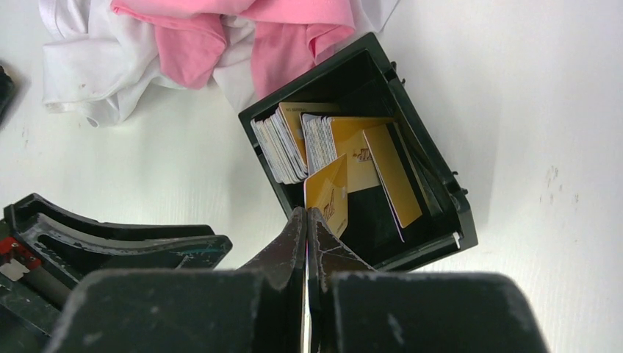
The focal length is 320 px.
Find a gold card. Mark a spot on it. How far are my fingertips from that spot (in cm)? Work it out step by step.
Where the fingertips would meet: at (306, 213), depth ≈ 15.0 cm
Gold card: at (347, 126), depth ≈ 24.6 cm
Ahead = object depth - fingertip depth = 24.6 - 15.0 = 9.6 cm
Right of the fingertips ≈ 3.0 cm
Down from the fingertips ≈ -5.6 cm
Distance = √(ahead² + right² + down²) = √(9.6² + 3.0² + (-5.6)²) = 11.5 cm
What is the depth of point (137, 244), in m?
0.191
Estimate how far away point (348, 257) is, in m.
0.087
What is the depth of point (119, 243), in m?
0.182
